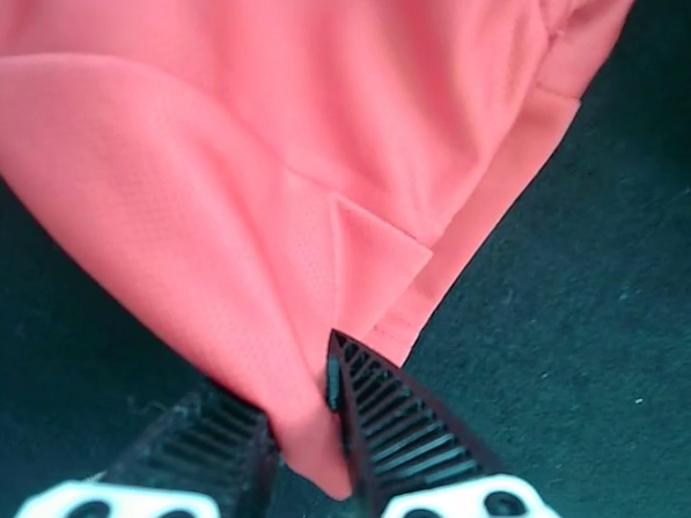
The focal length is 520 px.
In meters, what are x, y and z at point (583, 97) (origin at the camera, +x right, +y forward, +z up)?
(0.066, 0.148, 0.045)

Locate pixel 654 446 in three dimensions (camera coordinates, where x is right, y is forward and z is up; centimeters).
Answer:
(10.8, 18.7, -6.6)

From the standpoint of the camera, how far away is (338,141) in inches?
5.49

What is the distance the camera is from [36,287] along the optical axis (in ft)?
0.514

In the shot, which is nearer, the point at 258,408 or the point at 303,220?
the point at 258,408

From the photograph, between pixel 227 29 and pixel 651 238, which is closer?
pixel 227 29

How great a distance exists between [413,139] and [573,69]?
4.6 cm

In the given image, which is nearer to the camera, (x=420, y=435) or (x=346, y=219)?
(x=420, y=435)

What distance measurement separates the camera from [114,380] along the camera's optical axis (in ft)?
0.548

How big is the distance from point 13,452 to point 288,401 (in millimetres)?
124

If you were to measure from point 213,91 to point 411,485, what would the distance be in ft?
0.322

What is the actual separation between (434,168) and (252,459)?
3.52 inches

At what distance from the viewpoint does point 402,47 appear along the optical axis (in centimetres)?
13.4

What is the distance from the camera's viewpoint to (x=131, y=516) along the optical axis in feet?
0.236

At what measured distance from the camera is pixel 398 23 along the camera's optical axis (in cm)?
13.3

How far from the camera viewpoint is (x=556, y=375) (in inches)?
6.93

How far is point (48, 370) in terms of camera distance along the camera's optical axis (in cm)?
16.5

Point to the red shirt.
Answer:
[257,160]
